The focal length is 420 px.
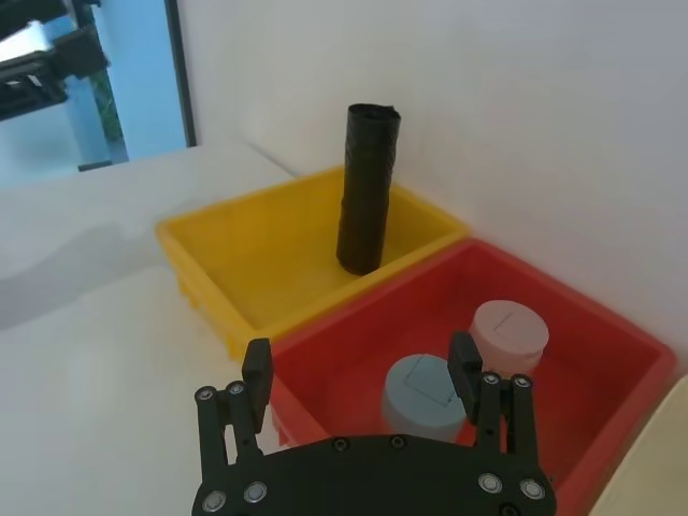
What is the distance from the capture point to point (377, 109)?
0.362 m

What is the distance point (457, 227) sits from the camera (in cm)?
40.1

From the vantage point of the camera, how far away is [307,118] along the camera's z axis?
551 mm

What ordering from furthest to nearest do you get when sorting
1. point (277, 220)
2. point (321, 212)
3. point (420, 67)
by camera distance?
point (321, 212) > point (277, 220) > point (420, 67)

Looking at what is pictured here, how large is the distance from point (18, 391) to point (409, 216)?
36.7cm

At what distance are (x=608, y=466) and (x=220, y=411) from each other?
204 millimetres

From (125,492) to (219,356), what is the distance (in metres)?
0.113

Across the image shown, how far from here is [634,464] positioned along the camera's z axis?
0.939 ft

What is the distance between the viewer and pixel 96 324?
0.371 meters

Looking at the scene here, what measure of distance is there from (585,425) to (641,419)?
6.8 centimetres

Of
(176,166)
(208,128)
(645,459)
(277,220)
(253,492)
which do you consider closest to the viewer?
(253,492)

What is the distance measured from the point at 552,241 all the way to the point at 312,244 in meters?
0.242

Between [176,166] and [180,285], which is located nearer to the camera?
[180,285]

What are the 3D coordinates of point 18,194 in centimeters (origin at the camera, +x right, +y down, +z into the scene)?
(-41.0, -8.1, 52.4)

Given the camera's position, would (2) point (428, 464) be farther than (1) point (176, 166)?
No

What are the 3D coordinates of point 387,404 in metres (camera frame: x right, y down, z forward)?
(0.023, 0.081, 0.233)

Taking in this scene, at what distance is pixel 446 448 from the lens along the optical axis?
0.366 ft

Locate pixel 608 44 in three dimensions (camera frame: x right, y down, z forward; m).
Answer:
(0.170, -0.138, 0.271)

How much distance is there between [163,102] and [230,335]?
88.7cm

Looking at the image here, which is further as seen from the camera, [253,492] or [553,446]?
[553,446]

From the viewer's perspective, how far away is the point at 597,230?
1.045ft

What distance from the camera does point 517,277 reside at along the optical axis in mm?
356

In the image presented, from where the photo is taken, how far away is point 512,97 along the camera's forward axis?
1.089 ft
